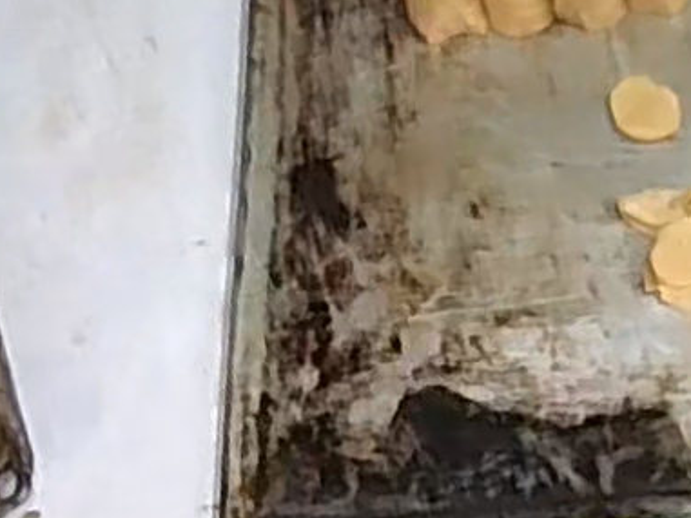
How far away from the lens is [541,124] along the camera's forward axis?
0.510m

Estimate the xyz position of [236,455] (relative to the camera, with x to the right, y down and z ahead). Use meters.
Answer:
(-0.038, 0.071, 0.448)

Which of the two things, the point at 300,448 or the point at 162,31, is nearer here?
the point at 300,448

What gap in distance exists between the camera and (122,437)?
458mm

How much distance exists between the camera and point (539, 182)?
1.624 feet

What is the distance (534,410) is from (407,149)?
129mm

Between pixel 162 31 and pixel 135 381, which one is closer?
pixel 135 381

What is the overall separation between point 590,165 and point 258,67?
151mm

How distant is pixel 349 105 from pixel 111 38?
114 mm

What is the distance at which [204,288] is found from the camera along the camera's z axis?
48.5 cm

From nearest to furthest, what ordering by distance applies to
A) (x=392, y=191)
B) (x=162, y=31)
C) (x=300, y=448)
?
(x=300, y=448) < (x=392, y=191) < (x=162, y=31)

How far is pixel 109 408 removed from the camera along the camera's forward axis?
1.525 feet

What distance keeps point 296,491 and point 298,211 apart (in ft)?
0.388

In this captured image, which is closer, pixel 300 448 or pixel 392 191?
pixel 300 448

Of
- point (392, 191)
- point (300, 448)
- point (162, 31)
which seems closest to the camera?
point (300, 448)

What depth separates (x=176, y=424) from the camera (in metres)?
0.459

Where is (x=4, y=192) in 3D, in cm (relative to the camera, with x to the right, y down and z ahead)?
(-13.6, -2.7, 51.9)

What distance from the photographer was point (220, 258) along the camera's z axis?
49.2cm

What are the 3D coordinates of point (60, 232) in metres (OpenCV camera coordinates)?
(-0.112, -0.011, 0.508)

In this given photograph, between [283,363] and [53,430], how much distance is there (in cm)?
8.5

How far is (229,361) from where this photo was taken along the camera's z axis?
46.8cm

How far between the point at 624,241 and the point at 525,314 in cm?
5.2

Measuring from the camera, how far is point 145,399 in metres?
0.465
